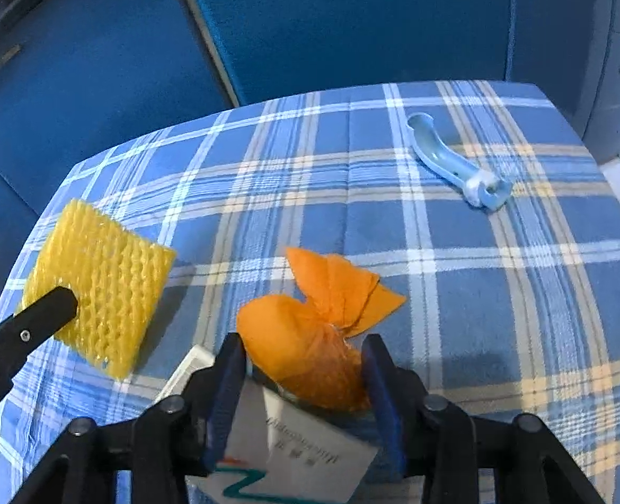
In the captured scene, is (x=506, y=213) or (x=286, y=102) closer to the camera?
(x=506, y=213)

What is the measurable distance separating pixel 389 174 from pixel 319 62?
279mm

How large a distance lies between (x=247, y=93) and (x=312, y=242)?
0.31 m

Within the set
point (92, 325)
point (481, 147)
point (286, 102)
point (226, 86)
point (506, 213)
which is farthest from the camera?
point (226, 86)

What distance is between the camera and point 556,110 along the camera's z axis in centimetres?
19.8

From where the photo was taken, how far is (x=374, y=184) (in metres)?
0.19

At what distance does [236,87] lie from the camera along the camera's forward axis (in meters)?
0.37

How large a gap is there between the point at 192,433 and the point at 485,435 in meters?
0.07

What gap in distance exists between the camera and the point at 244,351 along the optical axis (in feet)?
0.38

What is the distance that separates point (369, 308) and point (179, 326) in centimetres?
9.9

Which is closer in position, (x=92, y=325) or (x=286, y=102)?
(x=92, y=325)

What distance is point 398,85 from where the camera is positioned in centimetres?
25.2

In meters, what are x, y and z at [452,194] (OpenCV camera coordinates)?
(0.081, -0.033, 0.169)

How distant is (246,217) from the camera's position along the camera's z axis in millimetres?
190

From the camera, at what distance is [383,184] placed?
0.18 m

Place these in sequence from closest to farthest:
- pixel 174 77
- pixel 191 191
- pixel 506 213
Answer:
pixel 506 213
pixel 191 191
pixel 174 77

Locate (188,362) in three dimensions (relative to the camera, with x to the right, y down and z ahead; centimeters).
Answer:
(-5.2, 4.7, 12.6)

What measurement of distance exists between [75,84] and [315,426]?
0.45 metres

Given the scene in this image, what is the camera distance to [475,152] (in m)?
0.18

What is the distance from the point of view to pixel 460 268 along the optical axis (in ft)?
0.47

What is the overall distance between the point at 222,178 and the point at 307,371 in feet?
0.52

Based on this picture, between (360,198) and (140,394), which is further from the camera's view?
(360,198)

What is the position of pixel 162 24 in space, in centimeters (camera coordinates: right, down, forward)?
(-17.0, -26.6, 28.0)
